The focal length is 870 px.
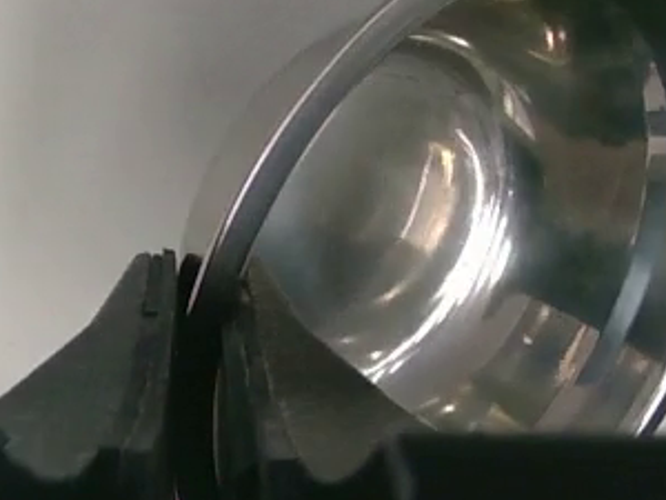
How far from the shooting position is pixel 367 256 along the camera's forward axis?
0.188 metres

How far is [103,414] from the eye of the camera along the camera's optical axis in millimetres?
78

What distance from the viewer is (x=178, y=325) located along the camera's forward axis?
0.112m

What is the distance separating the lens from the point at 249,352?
0.319 feet

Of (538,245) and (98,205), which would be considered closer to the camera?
(538,245)

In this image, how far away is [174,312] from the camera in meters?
0.109

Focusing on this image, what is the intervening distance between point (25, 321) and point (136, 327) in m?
0.180

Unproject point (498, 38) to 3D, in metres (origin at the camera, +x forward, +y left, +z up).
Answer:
(0.177, -0.033, 0.043)

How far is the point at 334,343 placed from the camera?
0.619ft

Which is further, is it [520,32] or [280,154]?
[520,32]

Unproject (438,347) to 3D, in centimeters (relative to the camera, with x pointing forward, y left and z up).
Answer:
(20.1, -2.3, -2.1)

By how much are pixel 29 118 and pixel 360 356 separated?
0.118 meters

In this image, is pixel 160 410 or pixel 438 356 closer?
pixel 160 410

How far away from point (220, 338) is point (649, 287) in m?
0.116

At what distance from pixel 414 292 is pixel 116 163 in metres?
0.095

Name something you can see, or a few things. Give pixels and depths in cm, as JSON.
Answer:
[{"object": "shiny steel bowl", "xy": [496, 201], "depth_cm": 19.8}]

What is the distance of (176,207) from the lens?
0.244m

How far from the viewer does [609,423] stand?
195 mm
